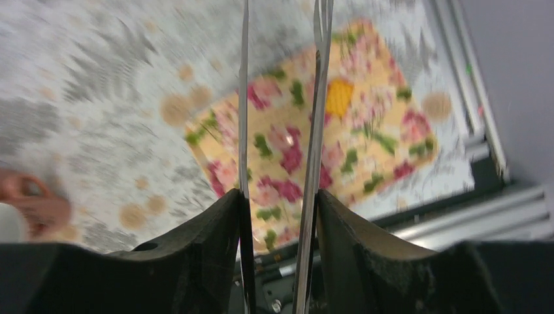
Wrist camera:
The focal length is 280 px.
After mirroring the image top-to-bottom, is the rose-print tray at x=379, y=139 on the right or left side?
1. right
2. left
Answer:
1
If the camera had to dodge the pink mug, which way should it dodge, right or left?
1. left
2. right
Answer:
2
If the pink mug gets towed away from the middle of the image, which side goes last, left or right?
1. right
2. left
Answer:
1
